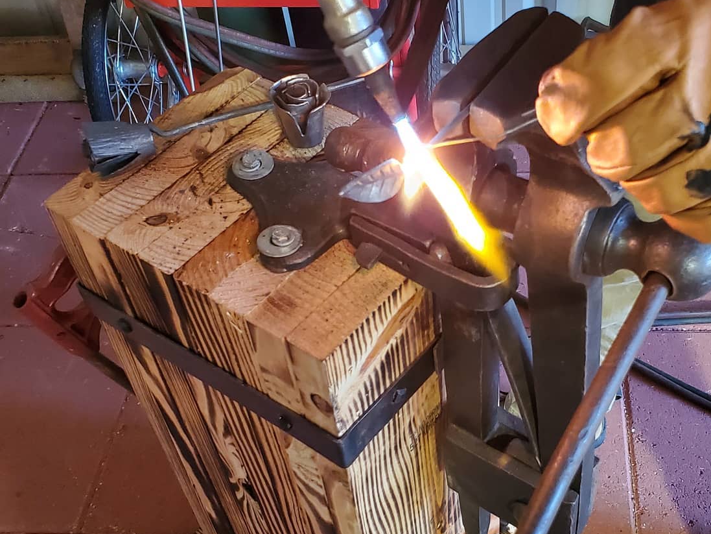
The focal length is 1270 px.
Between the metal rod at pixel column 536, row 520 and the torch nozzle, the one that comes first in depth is the metal rod.
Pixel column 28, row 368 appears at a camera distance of 199 centimetres.
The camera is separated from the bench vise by 110 centimetres.
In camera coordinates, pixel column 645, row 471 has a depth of 184 centimetres.
